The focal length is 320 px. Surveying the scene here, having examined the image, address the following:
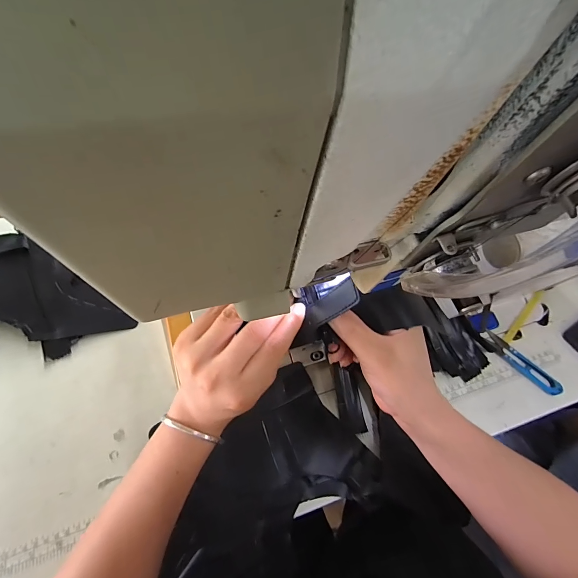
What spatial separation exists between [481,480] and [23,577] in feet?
1.46

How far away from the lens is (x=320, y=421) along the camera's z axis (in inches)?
15.19

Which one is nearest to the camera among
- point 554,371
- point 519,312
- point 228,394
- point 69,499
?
point 228,394

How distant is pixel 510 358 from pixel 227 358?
42.7 centimetres

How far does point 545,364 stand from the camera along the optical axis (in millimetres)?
453

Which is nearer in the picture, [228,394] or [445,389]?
[228,394]

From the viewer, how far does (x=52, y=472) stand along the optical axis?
356 millimetres

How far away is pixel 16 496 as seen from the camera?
34.3 cm

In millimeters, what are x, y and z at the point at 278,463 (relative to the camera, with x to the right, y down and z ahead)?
(-12, 198, 361)

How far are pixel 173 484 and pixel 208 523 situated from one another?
116 mm

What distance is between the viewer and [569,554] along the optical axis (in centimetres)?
26.3

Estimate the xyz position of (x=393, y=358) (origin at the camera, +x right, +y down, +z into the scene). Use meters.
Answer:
(0.081, 0.053, 0.244)

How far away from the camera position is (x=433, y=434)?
9.93 inches

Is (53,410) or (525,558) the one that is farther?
(53,410)

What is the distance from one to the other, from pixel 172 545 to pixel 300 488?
140 millimetres

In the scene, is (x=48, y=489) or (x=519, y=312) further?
(x=519, y=312)

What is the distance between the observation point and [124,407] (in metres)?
0.39

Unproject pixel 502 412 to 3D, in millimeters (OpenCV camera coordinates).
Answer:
(279, 162, 417)

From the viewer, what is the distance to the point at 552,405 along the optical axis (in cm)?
42.6

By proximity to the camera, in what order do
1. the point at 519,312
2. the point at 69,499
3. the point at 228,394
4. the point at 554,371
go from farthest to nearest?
1. the point at 519,312
2. the point at 554,371
3. the point at 69,499
4. the point at 228,394

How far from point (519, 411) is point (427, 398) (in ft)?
0.87

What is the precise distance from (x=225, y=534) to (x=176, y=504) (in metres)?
0.11

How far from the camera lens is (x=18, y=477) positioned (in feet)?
1.16
